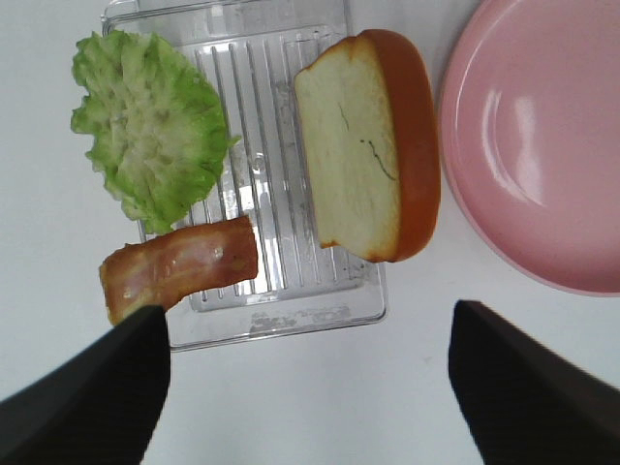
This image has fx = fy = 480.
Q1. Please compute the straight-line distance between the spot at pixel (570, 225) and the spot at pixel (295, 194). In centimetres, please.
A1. 17.8cm.

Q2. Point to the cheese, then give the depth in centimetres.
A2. Not found.

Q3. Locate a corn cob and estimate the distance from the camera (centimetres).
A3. Not in this picture.

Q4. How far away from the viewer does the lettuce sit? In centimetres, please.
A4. 28.0cm.

